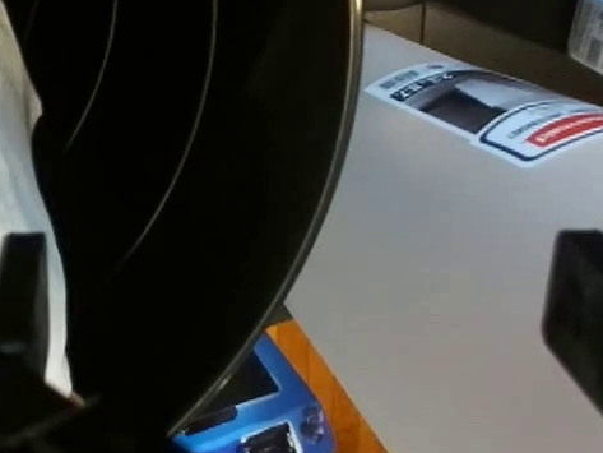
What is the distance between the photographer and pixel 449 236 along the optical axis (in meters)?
0.402

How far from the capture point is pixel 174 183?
0.308 m

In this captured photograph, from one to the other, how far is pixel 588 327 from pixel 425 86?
1.066 feet

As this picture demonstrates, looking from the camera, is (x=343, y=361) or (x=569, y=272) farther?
(x=343, y=361)

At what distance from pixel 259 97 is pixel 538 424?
0.168 metres

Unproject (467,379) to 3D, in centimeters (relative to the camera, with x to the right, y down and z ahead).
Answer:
(6.4, 6.0, 39.9)

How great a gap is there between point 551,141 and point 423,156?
5.5 cm

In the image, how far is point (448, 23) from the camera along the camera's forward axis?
0.618 meters

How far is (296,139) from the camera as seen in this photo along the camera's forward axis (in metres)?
0.270

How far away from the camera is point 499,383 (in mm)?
380

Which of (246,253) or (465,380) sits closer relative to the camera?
(246,253)

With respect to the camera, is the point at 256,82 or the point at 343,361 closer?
the point at 256,82

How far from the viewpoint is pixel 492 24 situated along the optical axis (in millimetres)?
640

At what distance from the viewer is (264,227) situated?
0.279 metres

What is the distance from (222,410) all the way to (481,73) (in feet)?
0.714

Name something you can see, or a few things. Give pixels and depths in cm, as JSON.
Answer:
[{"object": "white bin", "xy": [494, 281], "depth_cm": 37.8}]

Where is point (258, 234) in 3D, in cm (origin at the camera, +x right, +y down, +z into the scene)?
(-1.3, 0.2, 28.1)

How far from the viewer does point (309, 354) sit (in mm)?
567
